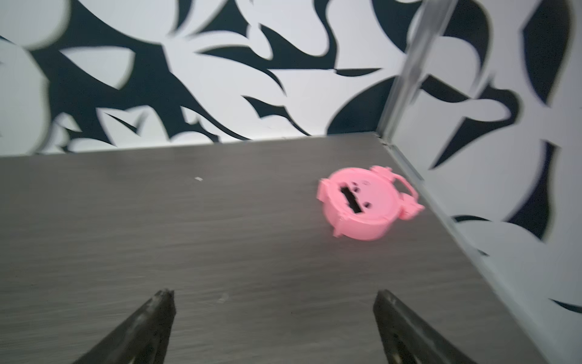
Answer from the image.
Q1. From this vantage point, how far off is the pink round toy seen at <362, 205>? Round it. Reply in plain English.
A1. The distance between the lens and the pink round toy seen at <362, 205> is 28cm.

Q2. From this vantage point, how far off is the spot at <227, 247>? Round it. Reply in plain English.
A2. The distance between the lens and the spot at <227, 247> is 29cm.

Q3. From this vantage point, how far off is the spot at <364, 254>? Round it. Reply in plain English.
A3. The distance between the lens and the spot at <364, 254> is 28cm.

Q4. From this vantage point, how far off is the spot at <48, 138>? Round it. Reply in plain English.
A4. The distance between the lens and the spot at <48, 138> is 45cm.

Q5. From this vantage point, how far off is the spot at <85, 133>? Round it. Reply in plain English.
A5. The distance between the lens and the spot at <85, 133> is 46cm.

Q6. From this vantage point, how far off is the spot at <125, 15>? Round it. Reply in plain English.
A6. The distance between the lens and the spot at <125, 15> is 35cm.

